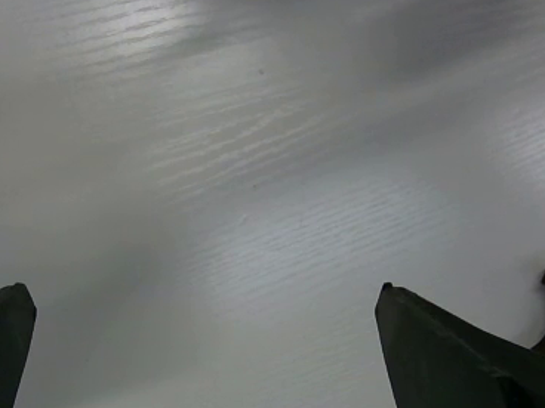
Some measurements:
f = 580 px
Prompt: From this vantage point, how far off is the point at (328, 234), in cm?
Response: 25.0cm

Prompt: How far is the point at (382, 404) from me, looking through this camera, in cm?
Response: 28.7cm

Prompt: Find the real distance, not the image one, between the point at (320, 271) and the point at (267, 265). (Unit: cm)
Response: 2.6cm

Prompt: Guess how far the point at (267, 265) is from the lens. (Unit: cm)
Response: 24.2cm

Prompt: Looking at this photo, what's the depth of the point at (510, 169), in cm?
Response: 28.2cm

Prompt: how far is the point at (382, 404) from the point at (510, 169) in real life
(Unit: cm)
Response: 12.9cm

Prompt: What's the distance from my viewpoint to the point at (320, 271), in cm?
Response: 25.3cm

Prompt: Let me check the distance from the point at (328, 234) to the point at (144, 343). (Unit: cm)
Response: 8.9cm

